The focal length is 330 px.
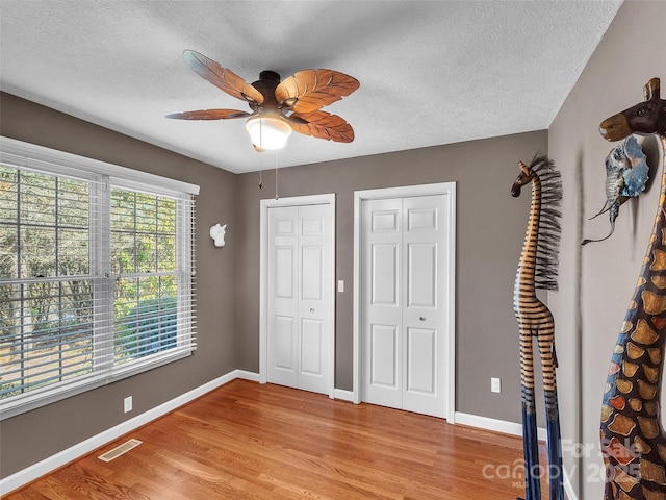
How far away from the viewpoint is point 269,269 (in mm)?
3812

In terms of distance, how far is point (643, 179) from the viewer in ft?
3.51

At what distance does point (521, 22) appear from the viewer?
1.43 meters

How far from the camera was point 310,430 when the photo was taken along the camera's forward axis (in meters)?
2.77

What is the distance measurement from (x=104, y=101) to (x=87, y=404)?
2.18 metres

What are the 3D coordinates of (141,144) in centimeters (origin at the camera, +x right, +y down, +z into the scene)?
(-168, -92, 286)

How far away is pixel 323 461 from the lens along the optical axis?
92.5 inches

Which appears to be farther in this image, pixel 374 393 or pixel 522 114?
pixel 374 393

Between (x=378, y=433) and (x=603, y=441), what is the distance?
2.29 m

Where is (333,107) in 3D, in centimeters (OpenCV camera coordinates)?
(0, -98, 225)

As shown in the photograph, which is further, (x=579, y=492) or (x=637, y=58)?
(x=579, y=492)

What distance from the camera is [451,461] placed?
2.36m

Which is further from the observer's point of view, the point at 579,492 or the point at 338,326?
the point at 338,326

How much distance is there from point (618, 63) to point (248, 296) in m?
3.63

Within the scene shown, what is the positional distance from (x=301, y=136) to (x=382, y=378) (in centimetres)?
240

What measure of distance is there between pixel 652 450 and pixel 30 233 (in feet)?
9.94

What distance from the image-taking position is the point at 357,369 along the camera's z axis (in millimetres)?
3266

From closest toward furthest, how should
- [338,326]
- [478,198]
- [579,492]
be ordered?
1. [579,492]
2. [478,198]
3. [338,326]

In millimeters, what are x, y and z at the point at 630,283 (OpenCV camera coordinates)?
(1075, 122, 1187)

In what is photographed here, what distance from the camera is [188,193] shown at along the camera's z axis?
3.30 m

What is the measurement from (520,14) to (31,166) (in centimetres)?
288

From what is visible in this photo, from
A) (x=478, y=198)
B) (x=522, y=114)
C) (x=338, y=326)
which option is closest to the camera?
(x=522, y=114)

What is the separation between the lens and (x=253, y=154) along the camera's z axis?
3.24m
